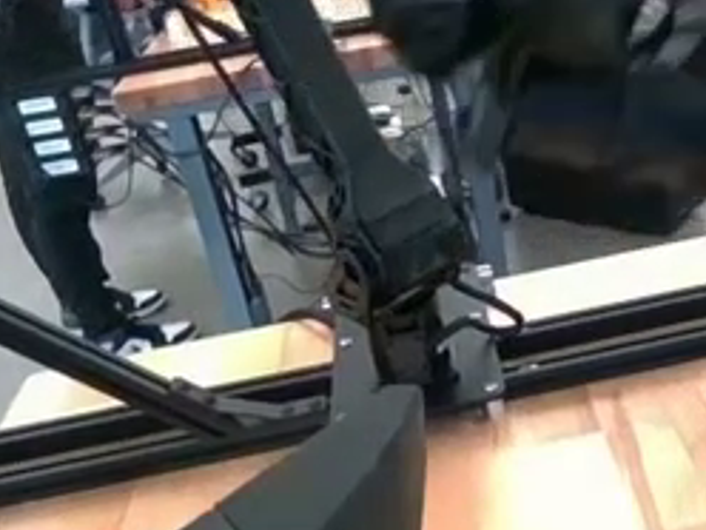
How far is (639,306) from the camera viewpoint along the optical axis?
2.289 ft

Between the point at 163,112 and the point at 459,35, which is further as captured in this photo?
the point at 163,112

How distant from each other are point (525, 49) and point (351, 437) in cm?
35.8

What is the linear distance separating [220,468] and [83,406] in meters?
0.154

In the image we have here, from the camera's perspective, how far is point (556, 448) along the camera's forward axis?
23.84 inches

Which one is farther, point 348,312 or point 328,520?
point 348,312

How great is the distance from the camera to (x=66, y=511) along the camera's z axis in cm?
68.1

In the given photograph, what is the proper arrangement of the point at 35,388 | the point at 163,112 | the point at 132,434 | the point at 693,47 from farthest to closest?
the point at 163,112 → the point at 35,388 → the point at 132,434 → the point at 693,47

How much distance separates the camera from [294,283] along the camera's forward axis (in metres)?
2.379

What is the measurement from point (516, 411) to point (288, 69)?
0.282 meters

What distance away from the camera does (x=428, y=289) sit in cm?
64.8

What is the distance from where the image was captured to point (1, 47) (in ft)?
6.350

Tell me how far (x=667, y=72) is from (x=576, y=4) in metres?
0.063

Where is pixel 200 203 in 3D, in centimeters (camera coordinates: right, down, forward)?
(-30.1, -12.6, 200.4)

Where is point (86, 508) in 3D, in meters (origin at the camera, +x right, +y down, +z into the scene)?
(-0.177, 0.168, 0.679)

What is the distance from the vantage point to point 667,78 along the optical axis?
41.4 centimetres

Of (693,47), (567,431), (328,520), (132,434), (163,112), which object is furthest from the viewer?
(163,112)

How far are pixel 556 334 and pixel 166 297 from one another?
2151 millimetres

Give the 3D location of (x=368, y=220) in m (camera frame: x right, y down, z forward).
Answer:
(0.013, -0.029, 0.619)

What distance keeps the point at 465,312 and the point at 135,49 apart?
150.0 centimetres

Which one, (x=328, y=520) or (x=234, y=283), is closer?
(x=328, y=520)

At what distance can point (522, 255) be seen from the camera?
2.565 metres

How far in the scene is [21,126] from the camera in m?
1.952
